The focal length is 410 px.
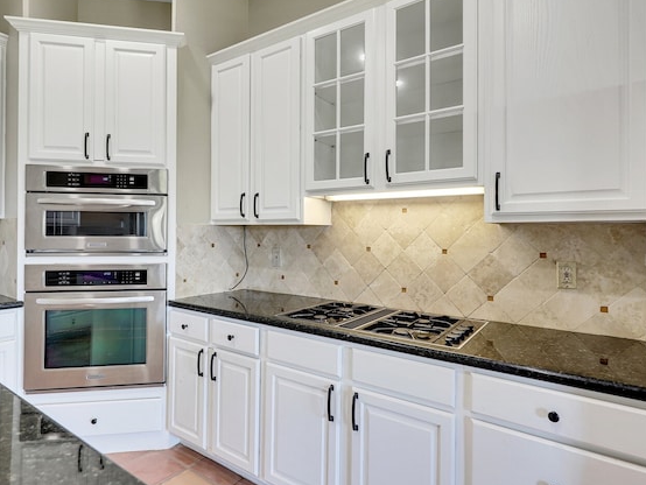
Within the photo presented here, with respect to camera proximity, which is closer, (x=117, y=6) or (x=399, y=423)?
(x=399, y=423)

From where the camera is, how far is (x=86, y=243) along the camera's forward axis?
7.78ft

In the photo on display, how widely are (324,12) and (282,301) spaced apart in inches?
64.6

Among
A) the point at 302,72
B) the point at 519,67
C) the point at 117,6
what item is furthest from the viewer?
the point at 117,6

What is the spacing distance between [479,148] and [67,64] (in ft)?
7.57

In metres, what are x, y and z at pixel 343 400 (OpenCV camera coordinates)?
(0.09, 0.68, 1.79)

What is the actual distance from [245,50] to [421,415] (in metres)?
2.20

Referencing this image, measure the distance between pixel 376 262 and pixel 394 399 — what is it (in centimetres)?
87

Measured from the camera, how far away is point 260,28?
9.74 ft

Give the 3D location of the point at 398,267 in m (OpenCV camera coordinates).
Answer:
(0.42, 0.14, 2.29)

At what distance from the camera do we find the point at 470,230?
206 cm

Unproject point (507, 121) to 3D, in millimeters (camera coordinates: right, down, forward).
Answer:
(738, -484, 1638)

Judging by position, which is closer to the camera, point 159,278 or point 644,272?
point 644,272

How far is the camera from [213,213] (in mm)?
2664

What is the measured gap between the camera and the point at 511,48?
162cm

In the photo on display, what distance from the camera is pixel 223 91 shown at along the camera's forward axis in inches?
102

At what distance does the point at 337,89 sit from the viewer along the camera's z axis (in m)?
2.13

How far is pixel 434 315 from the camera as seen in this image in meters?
2.14

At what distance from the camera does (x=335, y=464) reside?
1.81m

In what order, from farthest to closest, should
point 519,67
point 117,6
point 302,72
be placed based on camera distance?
point 117,6 > point 302,72 > point 519,67

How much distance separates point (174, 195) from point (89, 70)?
861 millimetres

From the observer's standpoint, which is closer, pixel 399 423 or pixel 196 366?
pixel 399 423

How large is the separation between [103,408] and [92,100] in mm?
1808
